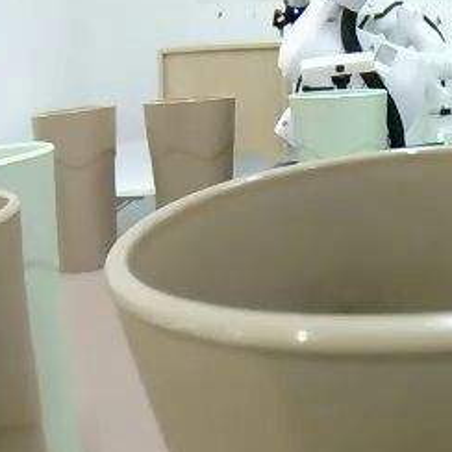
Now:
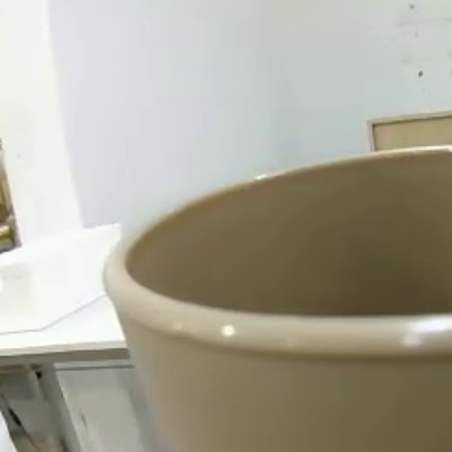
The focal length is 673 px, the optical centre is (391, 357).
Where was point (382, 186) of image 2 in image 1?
moved
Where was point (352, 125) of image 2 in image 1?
[144, 65]
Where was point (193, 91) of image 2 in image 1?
out of view
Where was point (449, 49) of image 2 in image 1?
out of view
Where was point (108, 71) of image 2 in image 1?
out of view
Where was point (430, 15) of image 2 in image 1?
out of view
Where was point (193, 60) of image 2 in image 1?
out of view
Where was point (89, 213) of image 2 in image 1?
out of view
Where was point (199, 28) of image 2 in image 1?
out of view
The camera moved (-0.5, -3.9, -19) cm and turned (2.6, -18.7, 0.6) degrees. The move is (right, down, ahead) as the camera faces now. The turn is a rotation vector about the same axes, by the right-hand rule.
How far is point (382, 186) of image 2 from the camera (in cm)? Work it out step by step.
Match in image 1: it moved, so can't triangulate
Estimated depth ≈ 11.1 cm
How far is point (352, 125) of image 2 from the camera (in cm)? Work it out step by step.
Match in image 1: (144, 65)
Lens distortion: too large to triangulate
Estimated depth ≈ 322.1 cm
